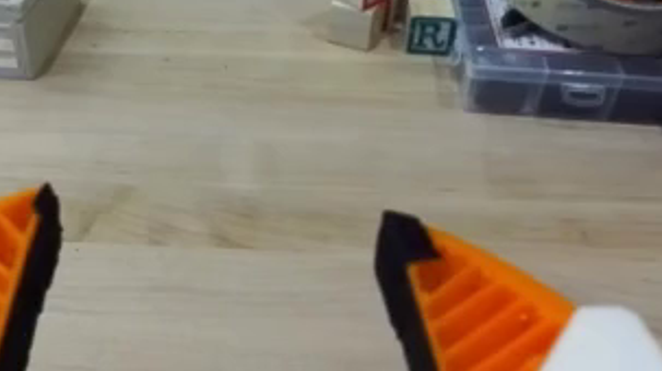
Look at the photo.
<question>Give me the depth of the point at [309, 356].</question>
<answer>35.3 cm</answer>
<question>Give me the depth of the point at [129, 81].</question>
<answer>50.3 cm</answer>
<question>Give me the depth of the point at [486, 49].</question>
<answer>50.0 cm</answer>
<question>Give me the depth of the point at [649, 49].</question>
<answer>49.7 cm</answer>
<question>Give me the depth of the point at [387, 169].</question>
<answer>45.7 cm</answer>
